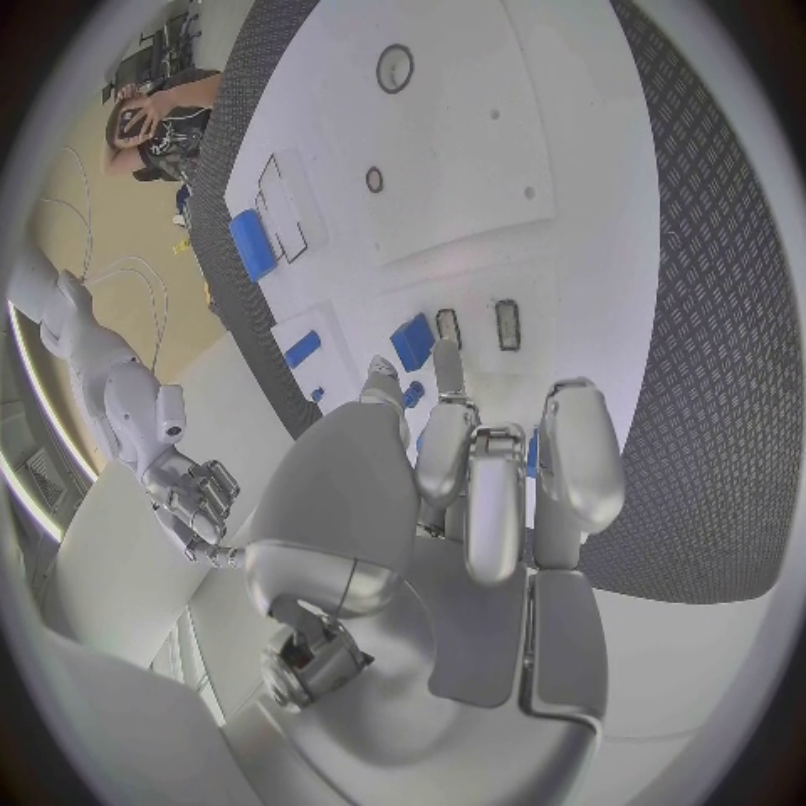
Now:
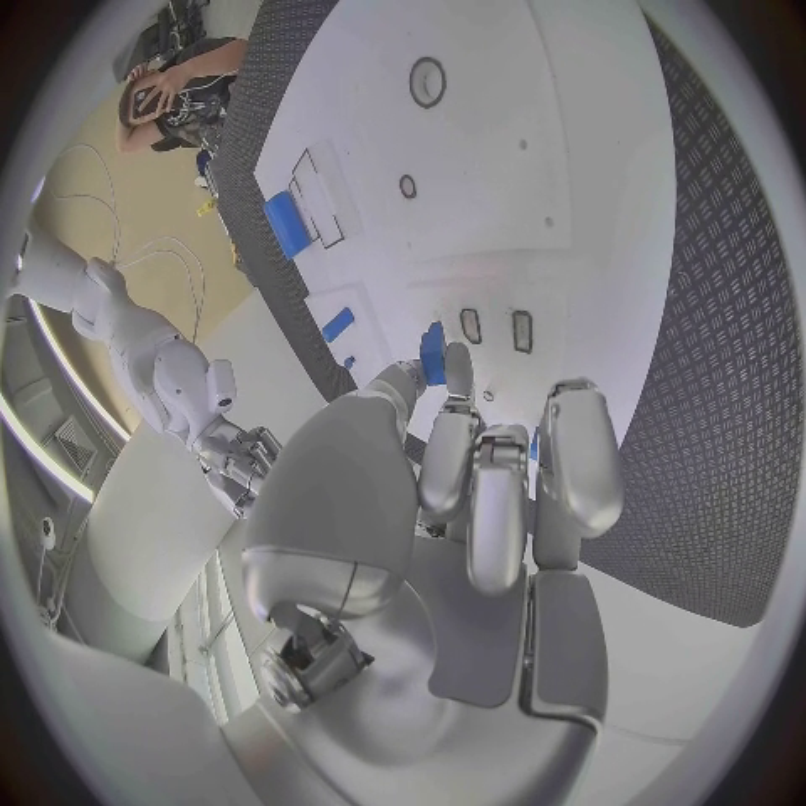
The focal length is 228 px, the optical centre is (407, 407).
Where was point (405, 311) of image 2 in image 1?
[374, 326]
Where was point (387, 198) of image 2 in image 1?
[353, 197]
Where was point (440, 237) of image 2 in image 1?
[411, 230]
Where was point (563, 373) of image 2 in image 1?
[559, 372]
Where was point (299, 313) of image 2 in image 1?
[266, 344]
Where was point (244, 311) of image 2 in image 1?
[215, 352]
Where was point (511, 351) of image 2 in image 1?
[496, 352]
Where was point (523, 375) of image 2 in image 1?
[510, 379]
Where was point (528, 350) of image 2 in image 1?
[515, 347]
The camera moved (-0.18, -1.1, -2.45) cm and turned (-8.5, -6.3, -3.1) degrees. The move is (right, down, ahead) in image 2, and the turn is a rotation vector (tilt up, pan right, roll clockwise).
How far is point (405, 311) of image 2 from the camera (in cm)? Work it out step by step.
Same point in image 1: (374, 326)
Lens distortion: too large to triangulate
Depth by eye ~ 19.1 cm
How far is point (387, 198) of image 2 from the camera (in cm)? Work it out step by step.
Same point in image 1: (353, 197)
Lens distortion: too large to triangulate
Depth by eye ~ 12.9 cm
